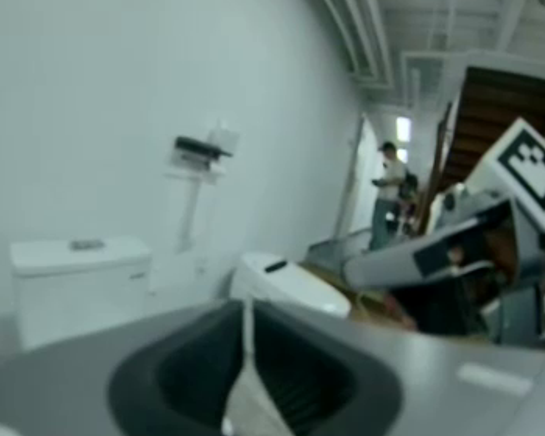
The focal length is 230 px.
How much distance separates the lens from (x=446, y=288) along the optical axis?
0.153m

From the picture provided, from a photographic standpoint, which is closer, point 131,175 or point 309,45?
point 131,175

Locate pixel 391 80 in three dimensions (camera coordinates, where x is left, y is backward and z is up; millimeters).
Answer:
(-1405, -2284, 1527)

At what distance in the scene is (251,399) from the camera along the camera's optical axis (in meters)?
0.952

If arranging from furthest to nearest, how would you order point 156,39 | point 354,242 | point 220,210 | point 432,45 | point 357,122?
1. point 354,242
2. point 357,122
3. point 432,45
4. point 220,210
5. point 156,39

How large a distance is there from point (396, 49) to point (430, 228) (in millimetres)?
2248

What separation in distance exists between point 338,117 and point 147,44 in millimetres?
2175

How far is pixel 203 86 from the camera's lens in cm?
92.8

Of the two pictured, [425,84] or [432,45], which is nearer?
[432,45]

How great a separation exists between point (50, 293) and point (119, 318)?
0.724 feet

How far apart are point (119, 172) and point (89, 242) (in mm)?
356

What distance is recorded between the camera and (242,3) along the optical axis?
91.8 centimetres

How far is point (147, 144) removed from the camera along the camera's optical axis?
0.808m

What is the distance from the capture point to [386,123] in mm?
3764

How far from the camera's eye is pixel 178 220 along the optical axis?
41.65 inches

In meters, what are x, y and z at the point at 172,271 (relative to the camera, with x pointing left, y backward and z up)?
(0.500, -1.123, -0.282)

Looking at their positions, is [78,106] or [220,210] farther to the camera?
[220,210]

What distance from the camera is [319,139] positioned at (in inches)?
84.32

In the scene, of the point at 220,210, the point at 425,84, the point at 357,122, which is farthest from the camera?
the point at 357,122

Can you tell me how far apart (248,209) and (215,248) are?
13.14 inches

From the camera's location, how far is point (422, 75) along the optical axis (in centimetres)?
224.6

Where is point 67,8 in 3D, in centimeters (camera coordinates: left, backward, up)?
(62.2, -38.5, 62.8)

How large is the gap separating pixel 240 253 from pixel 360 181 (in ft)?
9.320
